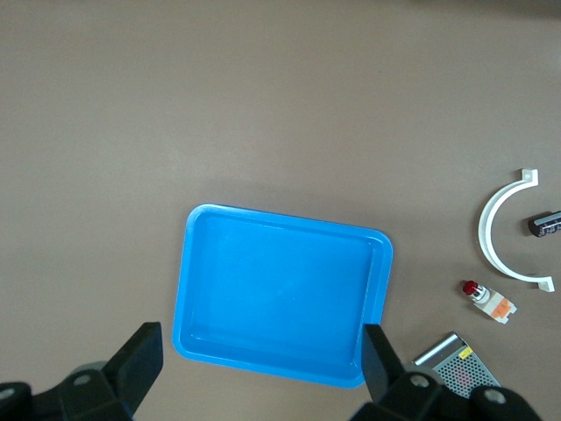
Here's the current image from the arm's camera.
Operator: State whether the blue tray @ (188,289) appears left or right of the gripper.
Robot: Left
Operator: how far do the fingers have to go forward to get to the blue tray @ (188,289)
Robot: Roughly 39.3 centimeters
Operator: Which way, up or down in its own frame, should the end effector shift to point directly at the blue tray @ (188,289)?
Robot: Down
